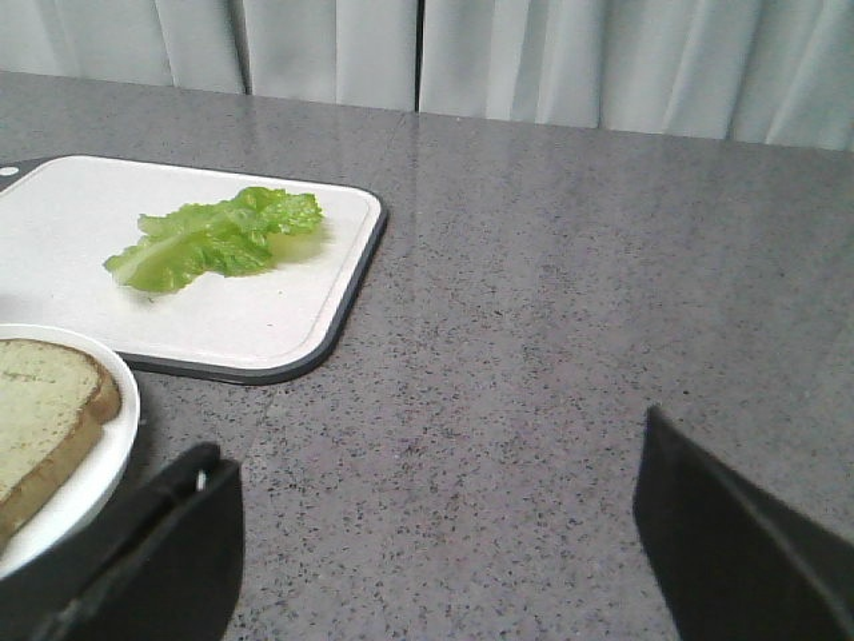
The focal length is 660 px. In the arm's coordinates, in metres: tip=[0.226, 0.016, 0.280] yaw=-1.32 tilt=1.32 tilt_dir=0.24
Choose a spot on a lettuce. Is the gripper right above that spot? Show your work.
Lettuce: pixel (223, 237)
Where the gripper would land: below the picture
Offset right in the picture ≈ -0.142 m
Offset up in the picture ≈ 0.333 m
Picture right, in the arm's axes = (cos(yaw), sin(yaw)) = (cos(-1.32), sin(-1.32)) = (0.248, -0.969)
Picture up, in the arm's axes = (-sin(yaw), cos(yaw)) = (0.969, 0.248)
Move = offset right * picture right + offset up * picture up = -0.142 * (0.248, -0.969) + 0.333 * (0.969, 0.248) = (0.287, 0.220) m
New position = tip + move = (0.226, 0.016) + (0.287, 0.220) = (0.513, 0.236) m
Length of the move = sqrt(0.287^2 + 0.220^2) = 0.362 m
Lined up (within 0.02 m)? 0.362 >= 0.02, so no
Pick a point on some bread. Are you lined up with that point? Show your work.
Bread: pixel (60, 394)
Where the gripper would land: below the picture
Offset right in the picture ≈ -0.184 m
Offset up in the picture ≈ 0.172 m
Picture right, in the arm's axes = (cos(yaw), sin(yaw)) = (cos(-1.32), sin(-1.32)) = (0.248, -0.969)
Picture up, in the arm's axes = (-sin(yaw), cos(yaw)) = (0.969, 0.248)
Move = offset right * picture right + offset up * picture up = -0.184 * (0.248, -0.969) + 0.172 * (0.969, 0.248) = (0.121, 0.221) m
New position = tip + move = (0.226, 0.016) + (0.121, 0.221) = (0.347, 0.237) m
Length of the move = sqrt(0.121^2 + 0.221^2) = 0.252 m
Lined up (within 0.02 m)? 0.252 >= 0.02, so no
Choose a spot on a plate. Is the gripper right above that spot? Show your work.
Plate: pixel (82, 497)
Where the gripper would land: below the picture
Offset right in the picture ≈ -0.159 m
Offset up in the picture ≈ 0.123 m
Picture right, in the arm's axes = (cos(yaw), sin(yaw)) = (cos(-1.32), sin(-1.32)) = (0.248, -0.969)
Picture up, in the arm's axes = (-sin(yaw), cos(yaw)) = (0.969, 0.248)
Move = offset right * picture right + offset up * picture up = -0.159 * (0.248, -0.969) + 0.123 * (0.969, 0.248) = (0.080, 0.185) m
New position = tip + move = (0.226, 0.016) + (0.080, 0.185) = (0.306, 0.201) m
Length of the move = sqrt(0.080^2 + 0.185^2) = 0.202 m
Lined up (within 0.02 m)? 0.202 >= 0.02, so no
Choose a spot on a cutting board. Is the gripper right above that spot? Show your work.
Cutting board: pixel (254, 330)
Where the gripper would land: below the picture
Offset right in the picture ≈ -0.106 m
Offset up in the picture ≈ 0.249 m
Picture right, in the arm's axes = (cos(yaw), sin(yaw)) = (cos(-1.32), sin(-1.32)) = (0.248, -0.969)
Picture up, in the arm's axes = (-sin(yaw), cos(yaw)) = (0.969, 0.248)
Move = offset right * picture right + offset up * picture up = -0.106 * (0.248, -0.969) + 0.249 * (0.969, 0.248) = (0.215, 0.164) m
New position = tip + move = (0.226, 0.016) + (0.215, 0.164) = (0.441, 0.180) m
Length of the move = sqrt(0.215^2 + 0.164^2) = 0.270 m
Lined up (within 0.02 m)? 0.270 >= 0.02, so no
